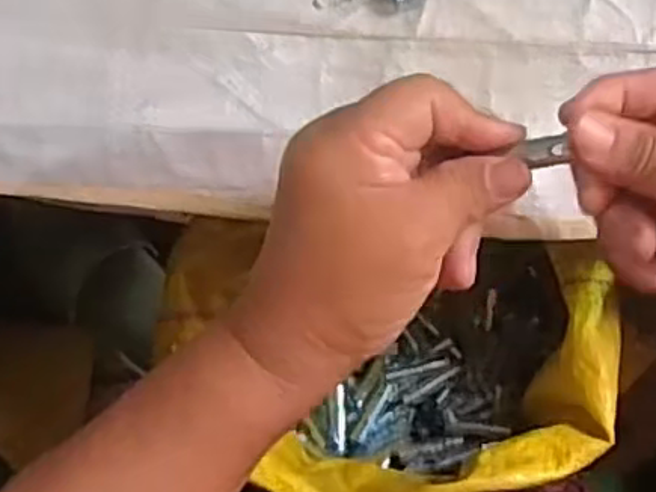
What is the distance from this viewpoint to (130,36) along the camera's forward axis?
16.04 inches

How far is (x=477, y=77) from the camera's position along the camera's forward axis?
15.64 inches

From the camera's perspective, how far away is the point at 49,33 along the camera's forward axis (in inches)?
16.16

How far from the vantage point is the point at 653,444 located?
0.519 m

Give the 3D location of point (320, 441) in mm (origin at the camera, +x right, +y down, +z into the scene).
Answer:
(-1, 116, 562)

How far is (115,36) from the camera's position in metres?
0.408

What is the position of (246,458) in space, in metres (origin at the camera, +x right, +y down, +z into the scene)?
(-0.024, 0.069, 0.315)

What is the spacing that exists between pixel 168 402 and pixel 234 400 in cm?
2.3

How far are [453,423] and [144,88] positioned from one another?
291 mm

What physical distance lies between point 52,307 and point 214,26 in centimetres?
48.2

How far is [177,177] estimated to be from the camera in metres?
0.409

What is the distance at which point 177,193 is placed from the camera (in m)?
0.412

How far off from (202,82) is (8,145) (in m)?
0.084

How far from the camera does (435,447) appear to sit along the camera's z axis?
1.864 feet

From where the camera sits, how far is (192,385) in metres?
0.306

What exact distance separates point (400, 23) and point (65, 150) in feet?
0.509

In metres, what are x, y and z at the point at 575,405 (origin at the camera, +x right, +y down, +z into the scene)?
(0.138, 0.089, 0.488)
